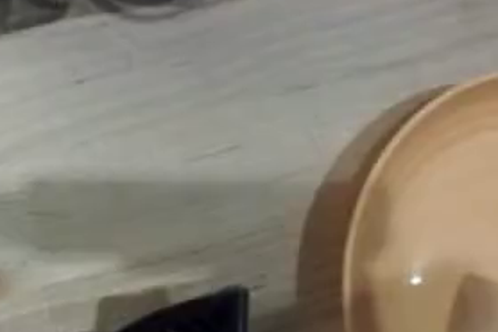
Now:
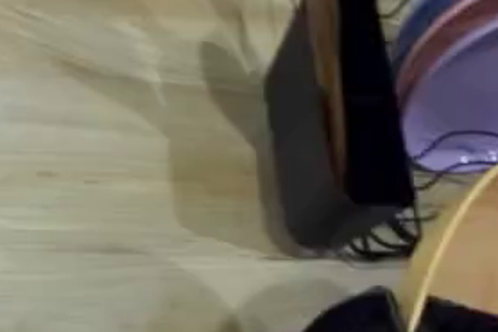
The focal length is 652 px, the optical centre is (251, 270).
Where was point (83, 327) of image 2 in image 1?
out of view
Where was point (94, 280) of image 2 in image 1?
out of view
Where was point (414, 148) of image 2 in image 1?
out of view
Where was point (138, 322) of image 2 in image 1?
out of view
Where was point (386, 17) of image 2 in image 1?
out of view
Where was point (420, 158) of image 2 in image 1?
out of view
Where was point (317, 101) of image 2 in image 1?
out of view
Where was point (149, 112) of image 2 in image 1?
out of view
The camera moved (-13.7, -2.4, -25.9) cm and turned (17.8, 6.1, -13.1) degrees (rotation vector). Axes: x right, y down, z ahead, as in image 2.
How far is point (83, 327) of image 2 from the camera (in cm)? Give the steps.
Same point in image 1: out of view, so can't triangulate
Estimated depth: about 42.7 cm
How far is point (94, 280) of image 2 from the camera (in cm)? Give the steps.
Same point in image 1: out of view, so can't triangulate
Estimated depth: about 43.8 cm
